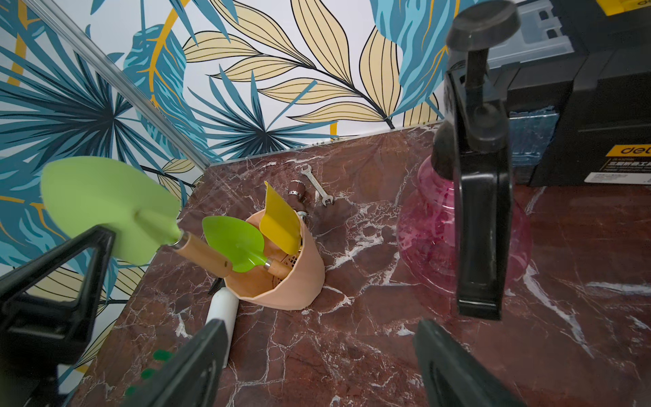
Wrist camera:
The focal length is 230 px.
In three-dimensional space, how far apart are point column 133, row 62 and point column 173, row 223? Just about 62.7 cm.
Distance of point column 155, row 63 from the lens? It's 58.1 cm away.
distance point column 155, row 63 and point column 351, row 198 Around 58.9 cm.
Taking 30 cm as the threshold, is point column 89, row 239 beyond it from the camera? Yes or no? no
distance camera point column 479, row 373 Looks like 6.4 cm.
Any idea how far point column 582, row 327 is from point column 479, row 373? The distance is about 32.1 cm.
